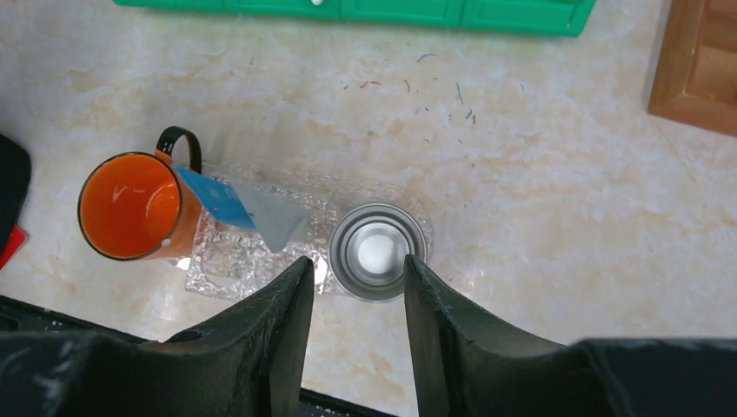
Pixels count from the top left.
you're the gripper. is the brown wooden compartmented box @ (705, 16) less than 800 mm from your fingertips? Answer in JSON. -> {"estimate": true}
